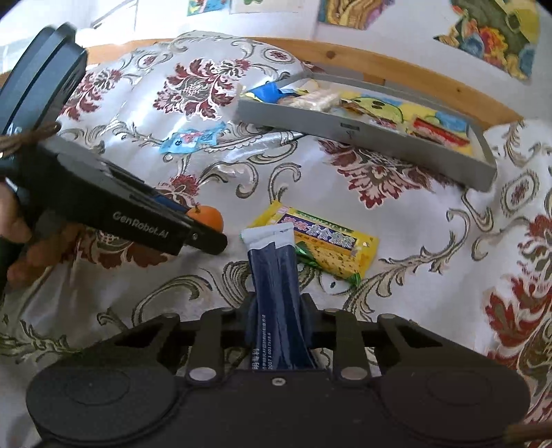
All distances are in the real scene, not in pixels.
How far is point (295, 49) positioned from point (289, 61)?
0.297 feet

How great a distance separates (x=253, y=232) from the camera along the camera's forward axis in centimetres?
19.3

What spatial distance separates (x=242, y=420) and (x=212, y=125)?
0.399 m

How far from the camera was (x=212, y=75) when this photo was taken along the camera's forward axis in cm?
39.6

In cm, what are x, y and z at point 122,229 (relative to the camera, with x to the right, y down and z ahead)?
(-7.5, -0.4, 10.8)

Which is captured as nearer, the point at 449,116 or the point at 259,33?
the point at 449,116

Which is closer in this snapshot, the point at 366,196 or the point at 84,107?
the point at 366,196

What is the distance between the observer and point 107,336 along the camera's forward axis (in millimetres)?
125

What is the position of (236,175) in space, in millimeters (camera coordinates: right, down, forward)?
(-44, -66, 266)

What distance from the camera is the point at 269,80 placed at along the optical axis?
41.6 centimetres

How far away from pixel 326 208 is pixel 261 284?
129 mm

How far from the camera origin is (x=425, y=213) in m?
0.213

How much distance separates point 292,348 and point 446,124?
46.9 centimetres

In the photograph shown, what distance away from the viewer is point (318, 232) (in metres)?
0.220

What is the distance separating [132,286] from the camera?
15.5cm

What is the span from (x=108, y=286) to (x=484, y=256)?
0.303 meters

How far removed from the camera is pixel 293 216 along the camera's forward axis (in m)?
0.236

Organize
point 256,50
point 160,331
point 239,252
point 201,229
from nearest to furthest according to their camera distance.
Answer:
point 160,331
point 201,229
point 239,252
point 256,50

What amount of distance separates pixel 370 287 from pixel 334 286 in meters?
0.028

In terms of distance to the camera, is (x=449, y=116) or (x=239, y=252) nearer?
(x=239, y=252)

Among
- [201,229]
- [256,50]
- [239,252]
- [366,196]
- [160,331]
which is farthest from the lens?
[256,50]

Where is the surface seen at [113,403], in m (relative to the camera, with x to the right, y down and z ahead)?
(-0.036, 0.036, 0.038)

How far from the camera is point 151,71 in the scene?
35.0 cm
